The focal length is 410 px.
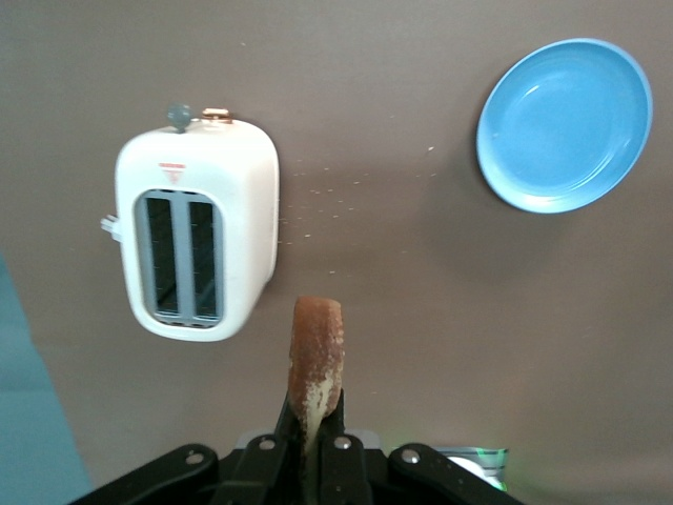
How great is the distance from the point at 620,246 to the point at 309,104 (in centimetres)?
46.3

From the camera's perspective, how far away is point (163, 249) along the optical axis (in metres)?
0.408

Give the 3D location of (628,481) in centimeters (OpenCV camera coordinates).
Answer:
(51.3, 39.9, 72.1)

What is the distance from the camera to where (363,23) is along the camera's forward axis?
0.466m

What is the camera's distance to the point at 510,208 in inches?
21.34

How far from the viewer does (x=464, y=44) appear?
0.471 meters

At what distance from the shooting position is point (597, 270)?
0.572 m

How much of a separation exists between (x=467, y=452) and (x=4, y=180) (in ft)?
2.708

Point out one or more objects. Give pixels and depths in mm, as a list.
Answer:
- blue plate (563,126): 495 mm
- slice (315,352): 137 mm

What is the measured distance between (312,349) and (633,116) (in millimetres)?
529

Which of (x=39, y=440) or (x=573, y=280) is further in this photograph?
(x=39, y=440)

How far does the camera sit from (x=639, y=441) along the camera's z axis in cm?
68.6

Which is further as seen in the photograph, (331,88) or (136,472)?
(331,88)

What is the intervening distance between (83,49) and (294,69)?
0.836 ft

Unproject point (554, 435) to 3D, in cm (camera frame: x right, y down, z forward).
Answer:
(36.5, 30.3, 68.7)

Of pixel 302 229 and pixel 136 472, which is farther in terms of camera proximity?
pixel 302 229

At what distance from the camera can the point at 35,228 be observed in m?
0.571

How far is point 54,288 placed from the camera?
60.7 centimetres
